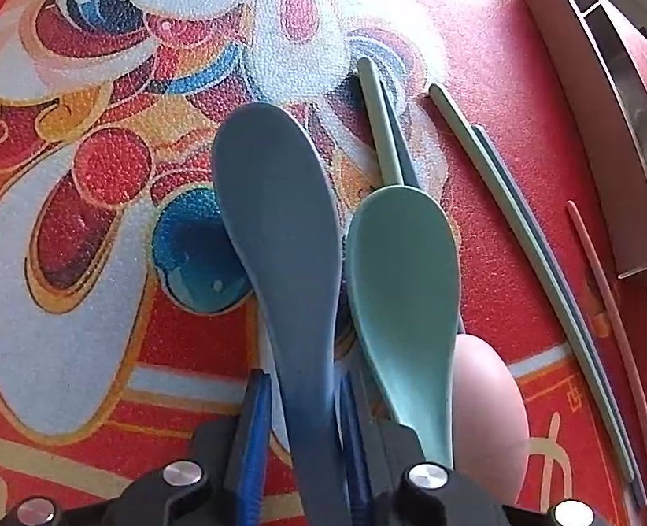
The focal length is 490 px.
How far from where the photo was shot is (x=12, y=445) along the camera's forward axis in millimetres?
95

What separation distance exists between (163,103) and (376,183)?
0.083 metres

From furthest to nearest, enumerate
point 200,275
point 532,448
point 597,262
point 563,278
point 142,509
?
point 597,262 → point 563,278 → point 532,448 → point 200,275 → point 142,509

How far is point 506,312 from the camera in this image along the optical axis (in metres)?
0.192

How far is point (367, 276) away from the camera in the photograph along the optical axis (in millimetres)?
148

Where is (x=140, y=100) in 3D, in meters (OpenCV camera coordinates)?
(-0.059, -0.053, 0.144)

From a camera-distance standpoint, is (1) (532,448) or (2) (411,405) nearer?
(2) (411,405)

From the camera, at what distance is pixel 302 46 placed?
188 millimetres

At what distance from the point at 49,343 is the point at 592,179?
307 millimetres

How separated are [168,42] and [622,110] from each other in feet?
0.867

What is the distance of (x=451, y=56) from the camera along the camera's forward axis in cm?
24.1

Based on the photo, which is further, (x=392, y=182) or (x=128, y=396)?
(x=392, y=182)

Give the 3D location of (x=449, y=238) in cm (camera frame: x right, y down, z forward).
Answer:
(4.1, -0.8, 15.3)

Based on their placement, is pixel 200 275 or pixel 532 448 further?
pixel 532 448

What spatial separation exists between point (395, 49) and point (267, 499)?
20.0 cm

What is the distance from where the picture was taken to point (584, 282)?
0.761 feet

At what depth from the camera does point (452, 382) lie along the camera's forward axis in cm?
14.4

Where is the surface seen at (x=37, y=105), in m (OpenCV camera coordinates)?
(-0.088, -0.049, 0.125)

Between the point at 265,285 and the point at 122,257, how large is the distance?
0.140 feet

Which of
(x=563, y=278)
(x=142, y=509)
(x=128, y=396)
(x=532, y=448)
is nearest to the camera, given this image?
(x=142, y=509)

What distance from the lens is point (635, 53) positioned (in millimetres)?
504

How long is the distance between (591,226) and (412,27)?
6.03 inches

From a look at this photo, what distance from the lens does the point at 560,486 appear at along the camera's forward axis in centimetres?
17.8
